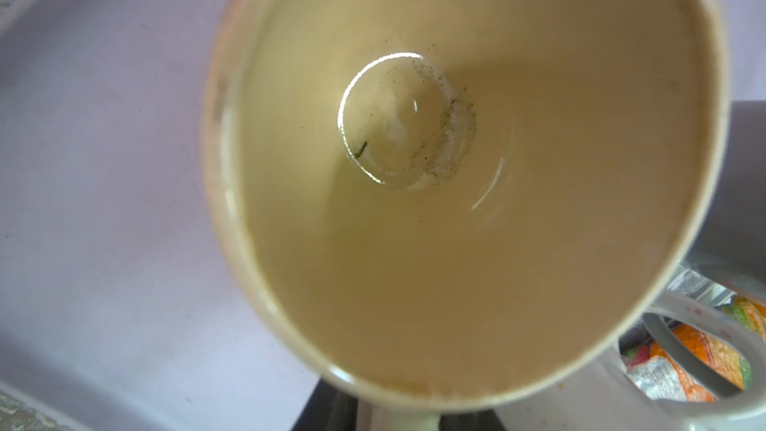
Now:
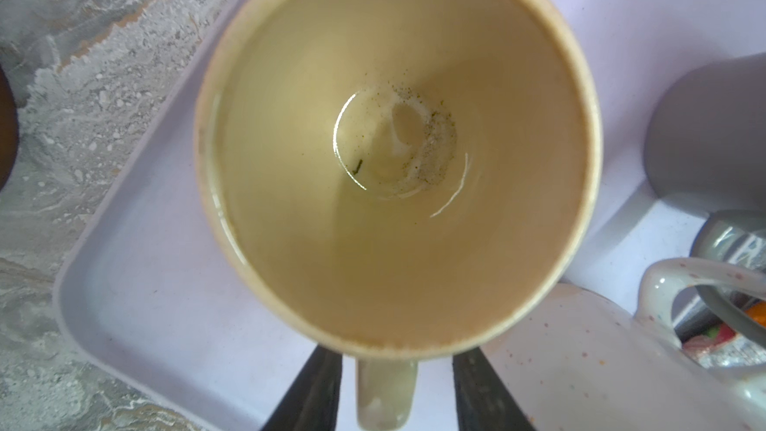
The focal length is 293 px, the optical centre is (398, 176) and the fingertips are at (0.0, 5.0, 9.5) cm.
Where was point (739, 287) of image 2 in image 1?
[693, 321]
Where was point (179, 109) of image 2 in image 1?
out of view
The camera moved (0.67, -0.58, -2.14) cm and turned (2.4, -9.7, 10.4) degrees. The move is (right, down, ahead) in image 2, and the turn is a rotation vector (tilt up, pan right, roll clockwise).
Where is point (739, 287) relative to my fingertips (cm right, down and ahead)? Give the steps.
In image 1: (693, 321)
Lens distortion: small
Without the rotation = (693, 321) rotated by (-2.4, 9.7, -10.4) degrees = (855, 297)
Disparity in x = 855 - 739 = 116 px
Pixels from centre = 855 - 398 = 457 px
Depth = (focal length × move right - pixels from centre × move ahead) / disparity = (293 × 0.67 - 457 × (-2.14)) / 116 = (196.31 - (-977.98)) / 116 = 1174.29 / 116 = 10.1 cm
Right of the camera ≈ 11.8 cm
Down from the camera ≈ 3.6 cm
From the fingertips = (right, down, depth) - fingertips = (11.8, 3.6, 10.1) - (0.0, 5.0, 9.5) = (11.8, -1.4, 0.6) cm
If I closed now, would that point be between the fingertips? no
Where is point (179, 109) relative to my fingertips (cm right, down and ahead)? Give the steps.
In image 1: out of view, so can't triangulate
Depth by eye ≈ 13.2 cm
Right of the camera ≈ -9.9 cm
Down from the camera ≈ -2.8 cm
From the fingertips = (right, down, depth) - fingertips = (-9.9, -2.8, 13.2) - (0.0, 5.0, 9.5) = (-9.9, -7.8, 3.7) cm
If I closed now, would that point be between the fingertips? no
